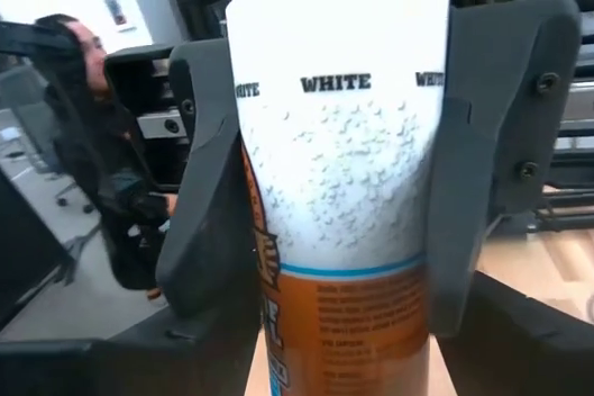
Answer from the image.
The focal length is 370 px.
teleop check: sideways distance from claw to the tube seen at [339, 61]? Left: 0.5 centimetres
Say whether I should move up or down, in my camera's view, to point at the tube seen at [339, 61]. Up
